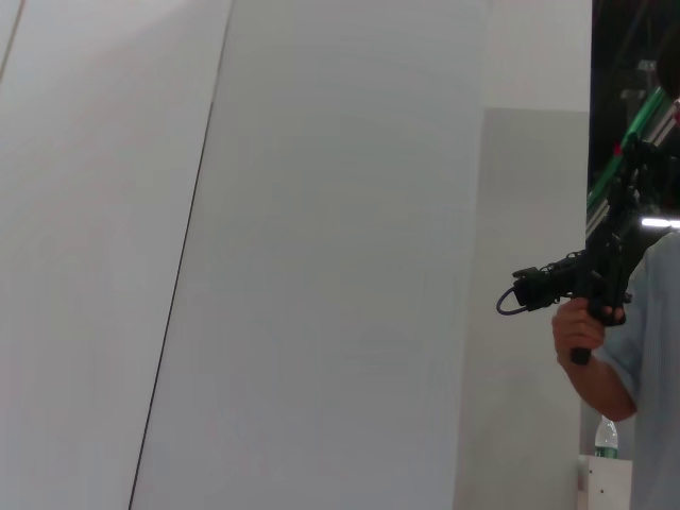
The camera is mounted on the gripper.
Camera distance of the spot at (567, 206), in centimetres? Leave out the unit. 188.6
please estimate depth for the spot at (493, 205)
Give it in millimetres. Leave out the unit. 1865
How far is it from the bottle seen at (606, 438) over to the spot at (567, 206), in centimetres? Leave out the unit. 74.2
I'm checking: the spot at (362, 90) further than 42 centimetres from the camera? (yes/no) Yes
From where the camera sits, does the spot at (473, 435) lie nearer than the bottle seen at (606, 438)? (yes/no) Yes
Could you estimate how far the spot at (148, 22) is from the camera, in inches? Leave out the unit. 28.3
